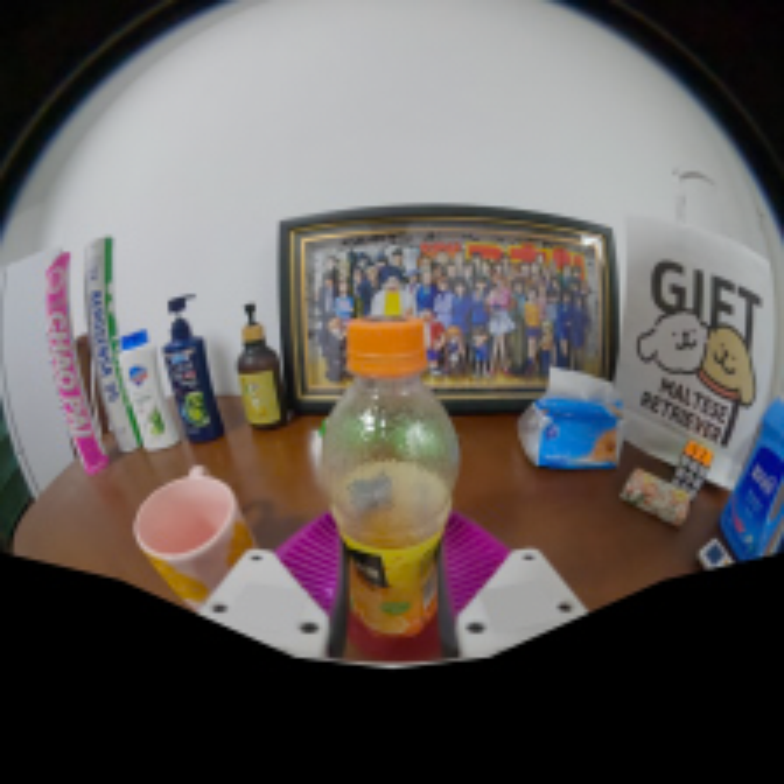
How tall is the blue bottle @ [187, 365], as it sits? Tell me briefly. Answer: It stands 7.4 inches high.
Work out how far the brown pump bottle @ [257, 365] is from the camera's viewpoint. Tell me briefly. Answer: It's 17.4 inches away.
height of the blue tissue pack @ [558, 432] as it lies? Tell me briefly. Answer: It's 3.3 inches tall.
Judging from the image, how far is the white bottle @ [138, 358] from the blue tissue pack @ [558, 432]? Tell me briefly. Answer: Close to 24.6 inches.
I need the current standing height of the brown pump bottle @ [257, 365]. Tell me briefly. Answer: I'd say 6.2 inches.
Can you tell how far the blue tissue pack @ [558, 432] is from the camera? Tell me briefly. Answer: I'd say 13.5 inches.
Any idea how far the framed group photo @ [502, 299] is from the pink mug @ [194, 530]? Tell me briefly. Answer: Around 20.8 inches, point to point.
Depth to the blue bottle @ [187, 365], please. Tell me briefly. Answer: Looks like 15.5 inches.
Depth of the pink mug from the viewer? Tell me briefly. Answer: Close to 8.0 inches.
